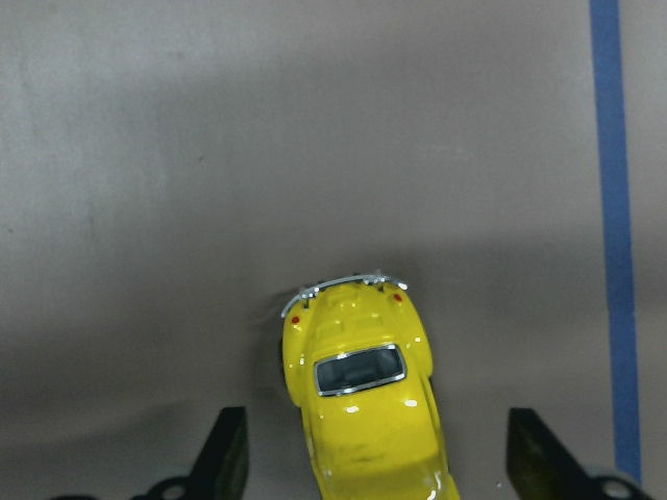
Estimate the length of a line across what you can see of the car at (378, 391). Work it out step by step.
Real size ≈ 4.0 cm
Endpoints: (299, 407), (429, 382)
Apparent size = √((429 − 299)² + (407 − 382)²) = 132 px
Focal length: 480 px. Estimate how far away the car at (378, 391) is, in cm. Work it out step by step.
Depth = focal length × real size ÷ apparent size = 480 × 4.0 ÷ 132 = 14.5 cm
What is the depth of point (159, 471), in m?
0.173
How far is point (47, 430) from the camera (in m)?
0.170
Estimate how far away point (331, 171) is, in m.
0.163
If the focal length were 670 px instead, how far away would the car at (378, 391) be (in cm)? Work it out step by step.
Depth = focal length × real size ÷ apparent size = 670 × 4.0 ÷ 132 = 20.3 cm
